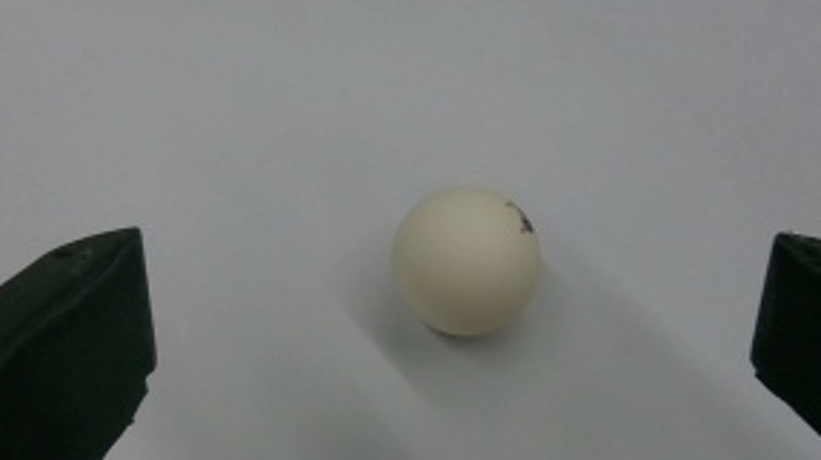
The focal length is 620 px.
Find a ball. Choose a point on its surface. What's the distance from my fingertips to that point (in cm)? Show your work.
Where the fingertips would meet: at (448, 261), depth ≈ 11.2 cm
Ball: at (467, 261), depth ≈ 15.4 cm
Forward = object depth - fingertip depth = 15.4 - 11.2 = 4.2 cm
Right of the fingertips ≈ 0.8 cm
Down from the fingertips ≈ 0.3 cm
Straight-line distance = √(forward² + right² + down²) = √(4.2² + 0.8² + 0.3²) = 4.3 cm
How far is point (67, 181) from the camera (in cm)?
19.1
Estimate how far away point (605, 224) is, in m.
0.201
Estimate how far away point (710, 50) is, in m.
0.250
